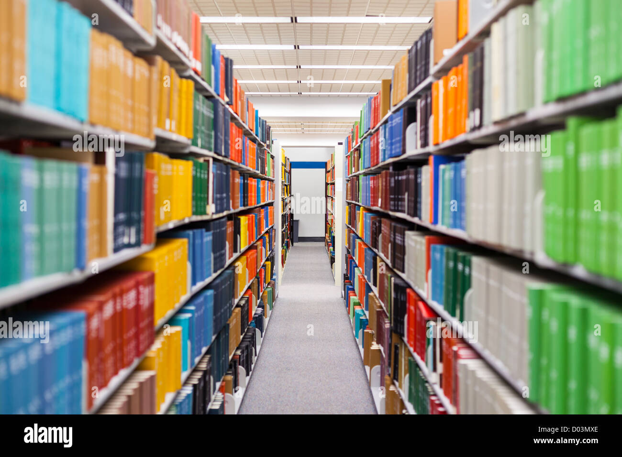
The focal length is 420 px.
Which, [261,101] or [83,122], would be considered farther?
[261,101]

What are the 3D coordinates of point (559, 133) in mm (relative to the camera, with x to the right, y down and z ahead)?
(607, -233, 1031)

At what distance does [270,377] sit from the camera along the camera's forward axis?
392 centimetres

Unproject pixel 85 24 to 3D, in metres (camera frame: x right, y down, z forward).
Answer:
(-0.60, -0.55, 1.13)

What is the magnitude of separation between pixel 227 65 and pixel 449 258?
2.24 meters

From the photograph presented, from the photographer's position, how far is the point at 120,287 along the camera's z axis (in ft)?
4.41

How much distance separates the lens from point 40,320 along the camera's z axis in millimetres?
1038

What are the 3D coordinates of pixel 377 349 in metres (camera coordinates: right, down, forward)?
(0.56, 1.03, 3.59)

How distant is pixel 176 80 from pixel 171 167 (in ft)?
1.41

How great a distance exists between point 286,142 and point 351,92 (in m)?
4.46

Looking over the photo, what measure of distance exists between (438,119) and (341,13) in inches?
161

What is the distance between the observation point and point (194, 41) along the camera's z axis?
2.28 metres

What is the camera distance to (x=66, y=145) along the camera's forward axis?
57.1 inches

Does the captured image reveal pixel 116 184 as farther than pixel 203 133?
No

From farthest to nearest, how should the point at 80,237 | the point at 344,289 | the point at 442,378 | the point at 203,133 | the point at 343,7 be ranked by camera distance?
the point at 344,289 > the point at 343,7 > the point at 203,133 > the point at 442,378 > the point at 80,237

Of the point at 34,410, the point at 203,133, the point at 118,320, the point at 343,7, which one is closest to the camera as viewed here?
the point at 34,410

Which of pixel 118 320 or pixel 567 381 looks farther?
pixel 118 320

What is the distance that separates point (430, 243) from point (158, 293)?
132 cm

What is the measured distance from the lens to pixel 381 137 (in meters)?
3.60

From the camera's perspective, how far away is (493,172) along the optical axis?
1396 millimetres

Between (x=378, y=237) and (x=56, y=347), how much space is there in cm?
305

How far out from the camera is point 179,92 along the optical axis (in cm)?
201

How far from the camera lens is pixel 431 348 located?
2.01 m
